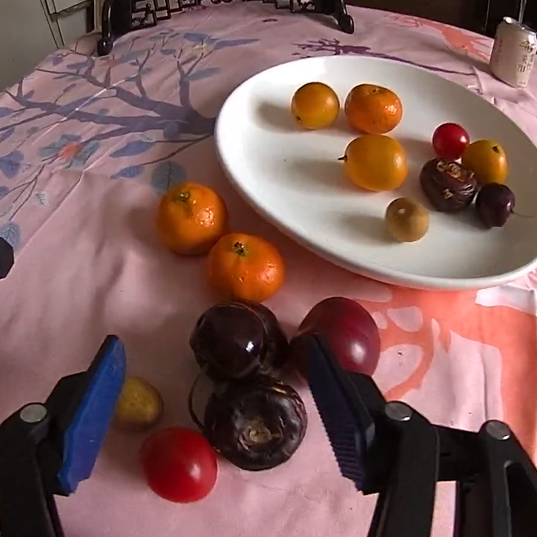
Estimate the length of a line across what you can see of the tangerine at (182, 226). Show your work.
Physical span ≈ 3.9 cm
Edge pixels: (166, 246), (213, 191)
Span in pixels = √((213 − 166)² + (246 − 191)²) = 72 px
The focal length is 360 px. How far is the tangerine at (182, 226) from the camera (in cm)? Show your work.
Distance = focal length × physical span / span in pixels = 360 × 3.9 / 72 = 19.5 cm
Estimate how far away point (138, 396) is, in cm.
13.9
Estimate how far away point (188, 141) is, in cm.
28.0
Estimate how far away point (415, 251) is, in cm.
18.5
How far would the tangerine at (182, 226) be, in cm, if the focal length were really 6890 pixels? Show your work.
Distance = focal length × physical span / span in pixels = 6890 × 3.9 / 72 = 373.2 cm
